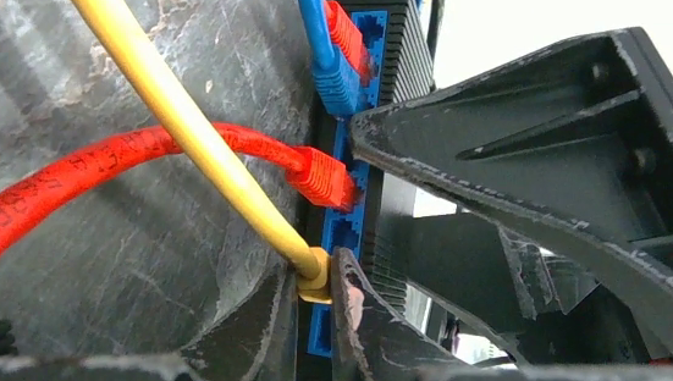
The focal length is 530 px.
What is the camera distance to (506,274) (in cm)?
22.3

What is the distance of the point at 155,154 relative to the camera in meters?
0.093

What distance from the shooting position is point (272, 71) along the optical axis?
0.158 m

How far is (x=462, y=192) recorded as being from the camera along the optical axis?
0.145 meters

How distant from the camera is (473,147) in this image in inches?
6.07

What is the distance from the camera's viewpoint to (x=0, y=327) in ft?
0.235

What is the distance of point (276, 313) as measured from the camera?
0.095 meters

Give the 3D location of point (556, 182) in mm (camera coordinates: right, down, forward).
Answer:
(60, -2, 146)

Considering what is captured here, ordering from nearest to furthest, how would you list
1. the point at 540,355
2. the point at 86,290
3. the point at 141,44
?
the point at 141,44 → the point at 86,290 → the point at 540,355

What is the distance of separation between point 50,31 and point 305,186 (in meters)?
0.076

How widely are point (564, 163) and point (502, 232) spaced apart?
0.289 feet

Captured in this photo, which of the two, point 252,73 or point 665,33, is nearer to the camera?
point 252,73

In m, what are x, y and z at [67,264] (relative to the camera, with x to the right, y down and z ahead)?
(-0.047, 0.013, 0.090)

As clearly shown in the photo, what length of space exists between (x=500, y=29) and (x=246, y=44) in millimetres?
541

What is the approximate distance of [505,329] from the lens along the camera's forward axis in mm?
212

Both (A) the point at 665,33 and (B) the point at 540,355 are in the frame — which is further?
(A) the point at 665,33

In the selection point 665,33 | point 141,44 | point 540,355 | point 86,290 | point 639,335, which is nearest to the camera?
point 141,44

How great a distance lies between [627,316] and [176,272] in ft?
0.483

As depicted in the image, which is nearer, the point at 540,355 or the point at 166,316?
the point at 166,316

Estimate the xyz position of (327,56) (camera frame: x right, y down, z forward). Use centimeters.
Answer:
(-0.3, -3.7, 14.7)

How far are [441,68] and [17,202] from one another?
0.404m

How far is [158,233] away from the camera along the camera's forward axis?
11.2cm

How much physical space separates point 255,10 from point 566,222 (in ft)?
0.326
